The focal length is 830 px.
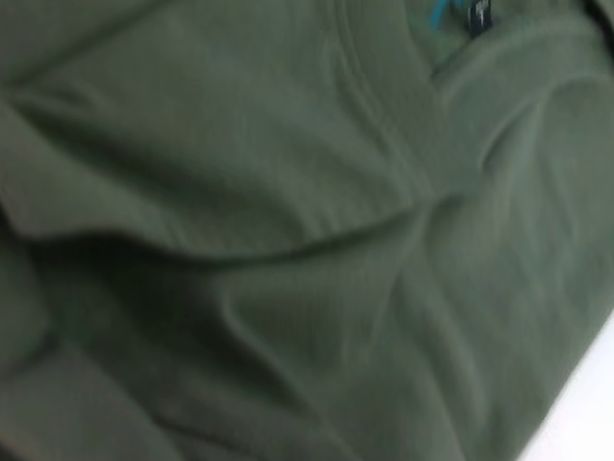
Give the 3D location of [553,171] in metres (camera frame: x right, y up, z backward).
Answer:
(0.100, 0.024, -0.347)

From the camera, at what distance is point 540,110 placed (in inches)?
13.60

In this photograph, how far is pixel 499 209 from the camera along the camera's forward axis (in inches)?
12.39

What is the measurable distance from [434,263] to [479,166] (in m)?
0.046

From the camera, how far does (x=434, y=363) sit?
273mm

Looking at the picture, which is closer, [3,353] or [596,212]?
[3,353]

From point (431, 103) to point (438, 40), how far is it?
3.0cm

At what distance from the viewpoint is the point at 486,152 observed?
12.25 inches

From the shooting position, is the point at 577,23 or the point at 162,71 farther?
the point at 577,23

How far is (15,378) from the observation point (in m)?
0.180

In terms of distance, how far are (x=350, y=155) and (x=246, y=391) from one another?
8.3 centimetres

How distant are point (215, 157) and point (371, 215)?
0.057 metres

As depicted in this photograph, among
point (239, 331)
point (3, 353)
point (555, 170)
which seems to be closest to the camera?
point (3, 353)

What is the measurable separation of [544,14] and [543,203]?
8.4cm

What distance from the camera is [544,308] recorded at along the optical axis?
12.67 inches

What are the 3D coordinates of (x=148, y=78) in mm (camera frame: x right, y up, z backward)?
(-41, 40, -216)

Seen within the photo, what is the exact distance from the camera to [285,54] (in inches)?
10.03

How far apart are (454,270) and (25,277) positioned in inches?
6.12

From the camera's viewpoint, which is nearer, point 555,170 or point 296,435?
point 296,435

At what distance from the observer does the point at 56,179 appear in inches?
7.47

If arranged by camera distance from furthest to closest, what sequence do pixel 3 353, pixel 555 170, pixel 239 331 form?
pixel 555 170 > pixel 239 331 > pixel 3 353

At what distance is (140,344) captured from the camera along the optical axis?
205mm

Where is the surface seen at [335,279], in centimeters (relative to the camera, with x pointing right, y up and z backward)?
(0.8, -1.5, -24.6)
